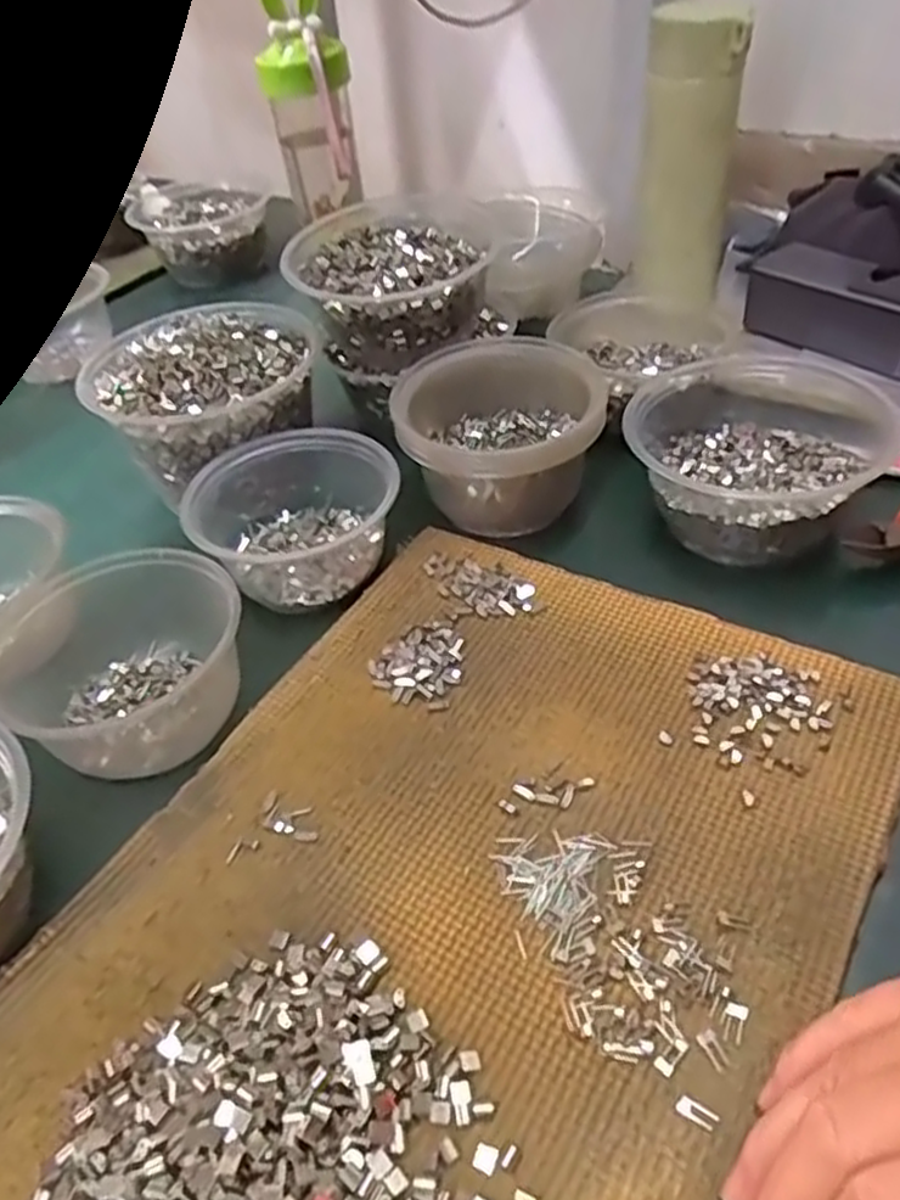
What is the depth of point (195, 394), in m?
0.51
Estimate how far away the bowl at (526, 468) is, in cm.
49.1
